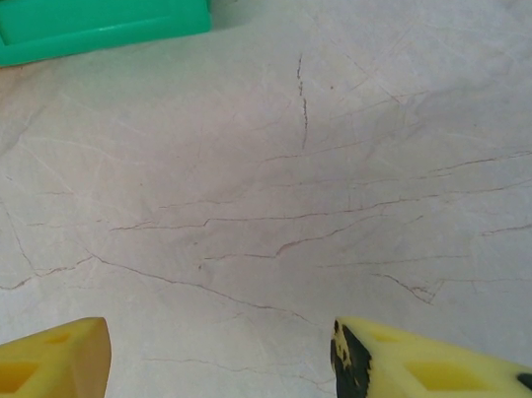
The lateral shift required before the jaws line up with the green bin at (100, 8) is two inches left.
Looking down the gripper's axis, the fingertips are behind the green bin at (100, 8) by five inches.
